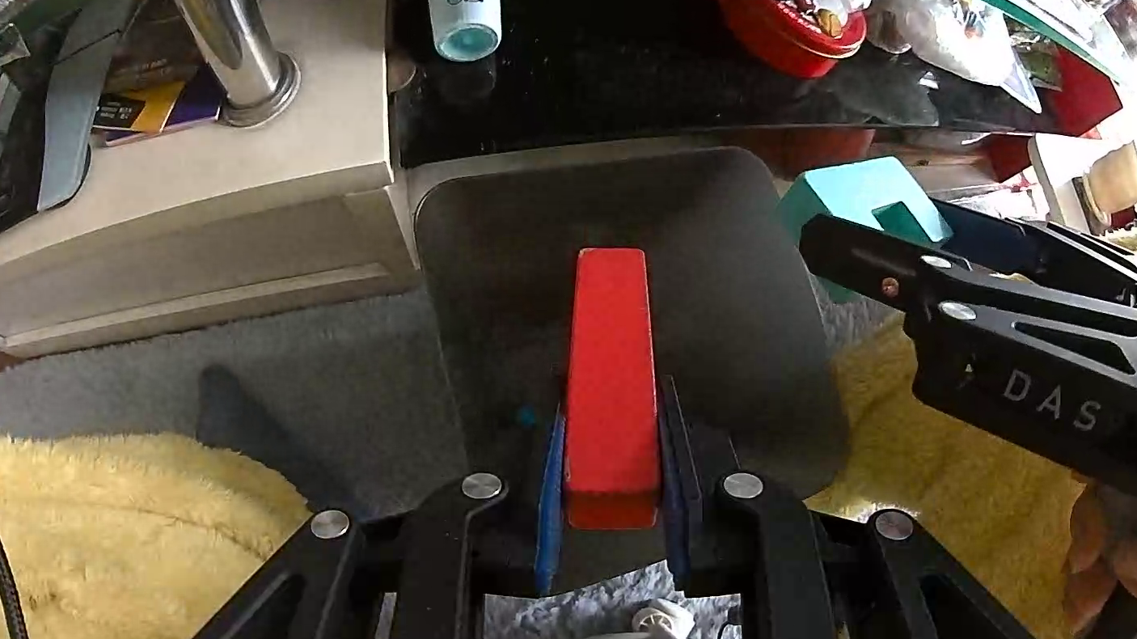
teal block in frame: True
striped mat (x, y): Can't see any striped mat
